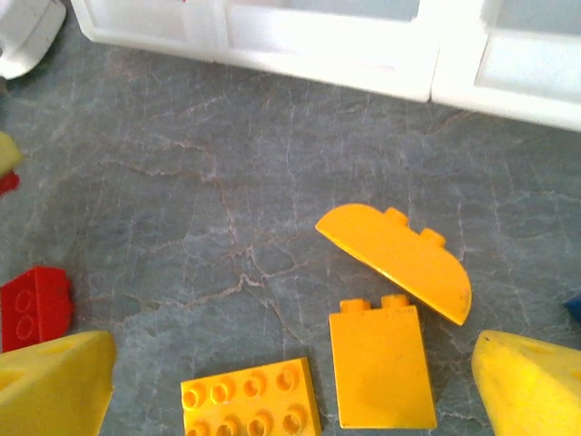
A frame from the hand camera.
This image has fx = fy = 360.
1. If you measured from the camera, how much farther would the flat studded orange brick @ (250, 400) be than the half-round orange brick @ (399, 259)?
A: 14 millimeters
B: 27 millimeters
B
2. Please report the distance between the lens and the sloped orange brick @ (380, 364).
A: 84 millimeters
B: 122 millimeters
B
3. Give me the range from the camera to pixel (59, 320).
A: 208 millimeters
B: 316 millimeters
A
